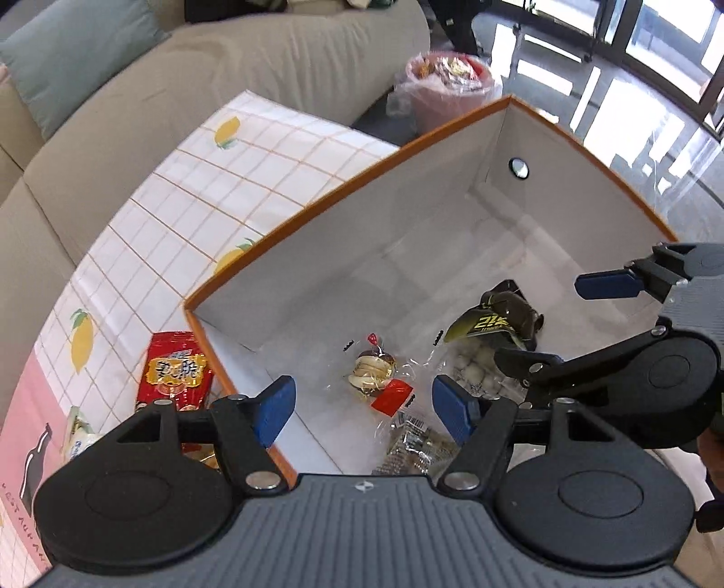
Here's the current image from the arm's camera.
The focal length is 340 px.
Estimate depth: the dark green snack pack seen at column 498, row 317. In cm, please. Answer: 23.2 cm
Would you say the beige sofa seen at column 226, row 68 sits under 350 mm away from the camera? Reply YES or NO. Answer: NO
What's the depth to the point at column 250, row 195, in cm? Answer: 34.2 cm
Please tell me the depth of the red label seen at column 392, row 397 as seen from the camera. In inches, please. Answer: 8.9 in
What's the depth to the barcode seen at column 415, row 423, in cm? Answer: 22.8 cm
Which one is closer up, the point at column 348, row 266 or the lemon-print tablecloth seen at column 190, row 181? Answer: The point at column 348, row 266
